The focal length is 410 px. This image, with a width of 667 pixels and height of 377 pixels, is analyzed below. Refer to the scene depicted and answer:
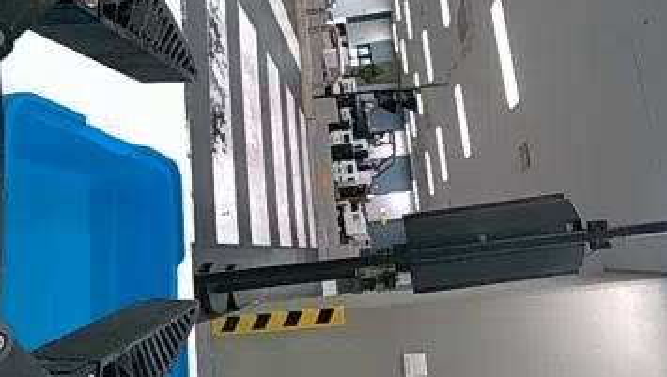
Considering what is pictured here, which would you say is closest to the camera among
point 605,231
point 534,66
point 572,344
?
point 605,231

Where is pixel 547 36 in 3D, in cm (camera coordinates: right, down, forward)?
(188.2, -134.0, 351.1)

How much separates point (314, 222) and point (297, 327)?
173.13 inches

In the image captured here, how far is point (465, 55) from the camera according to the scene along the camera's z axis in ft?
20.073

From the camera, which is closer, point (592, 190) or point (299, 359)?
point (299, 359)

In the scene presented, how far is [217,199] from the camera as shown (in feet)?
9.073

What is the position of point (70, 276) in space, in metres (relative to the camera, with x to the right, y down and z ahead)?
(-0.260, 0.087, 0.407)

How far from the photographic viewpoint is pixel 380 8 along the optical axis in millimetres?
8036

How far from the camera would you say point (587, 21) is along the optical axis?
2906 mm

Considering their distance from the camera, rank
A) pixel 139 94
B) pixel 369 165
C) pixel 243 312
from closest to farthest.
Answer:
pixel 139 94 < pixel 243 312 < pixel 369 165

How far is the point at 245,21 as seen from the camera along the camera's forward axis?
12.767 feet

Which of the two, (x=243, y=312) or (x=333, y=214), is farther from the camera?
(x=333, y=214)

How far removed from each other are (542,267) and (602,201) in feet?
5.649

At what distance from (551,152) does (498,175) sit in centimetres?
159.5

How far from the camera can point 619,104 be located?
2644 mm

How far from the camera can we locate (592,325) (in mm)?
2185

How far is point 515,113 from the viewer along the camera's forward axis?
446.5 centimetres

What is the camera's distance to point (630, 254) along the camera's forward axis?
104.84 inches

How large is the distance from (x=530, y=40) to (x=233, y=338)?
3.694 metres

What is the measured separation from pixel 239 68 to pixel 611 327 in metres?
3.255

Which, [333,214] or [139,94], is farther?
[333,214]

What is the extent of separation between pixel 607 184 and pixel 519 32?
6.533 feet

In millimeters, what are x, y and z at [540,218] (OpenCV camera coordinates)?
(865, 126, 1679)
